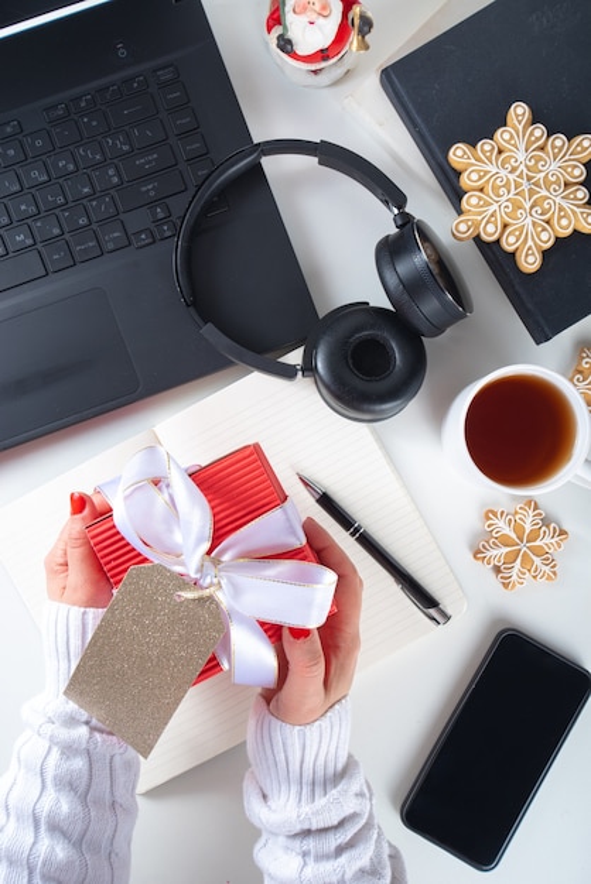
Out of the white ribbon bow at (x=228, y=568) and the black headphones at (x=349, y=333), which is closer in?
the white ribbon bow

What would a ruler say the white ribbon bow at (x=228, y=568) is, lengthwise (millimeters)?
Estimated 136 mm.

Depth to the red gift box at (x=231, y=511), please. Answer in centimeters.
65.8 cm from the camera.

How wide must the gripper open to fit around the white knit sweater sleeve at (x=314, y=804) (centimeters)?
I'd estimate 7.9 cm.

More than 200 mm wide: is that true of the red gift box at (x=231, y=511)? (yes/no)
No

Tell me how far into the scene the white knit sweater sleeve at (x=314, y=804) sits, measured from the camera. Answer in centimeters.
The camera is 72.3 cm from the white knit sweater sleeve at (x=314, y=804).

